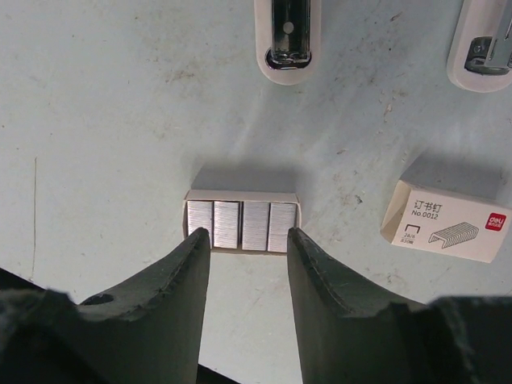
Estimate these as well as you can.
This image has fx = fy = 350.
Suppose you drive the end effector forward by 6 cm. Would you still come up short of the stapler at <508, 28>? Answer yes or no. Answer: no
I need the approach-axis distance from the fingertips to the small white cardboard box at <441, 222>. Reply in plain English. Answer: About 1.4 cm.
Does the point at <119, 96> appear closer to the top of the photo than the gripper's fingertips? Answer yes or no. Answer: Yes.
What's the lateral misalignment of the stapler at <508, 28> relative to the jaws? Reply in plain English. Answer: Estimate: 9.8 cm right.
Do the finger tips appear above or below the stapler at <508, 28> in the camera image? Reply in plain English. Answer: The finger tips appear below the stapler at <508, 28> in the camera image.
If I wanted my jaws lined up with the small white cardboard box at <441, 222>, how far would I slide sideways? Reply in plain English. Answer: It comes to 9.3 cm right.
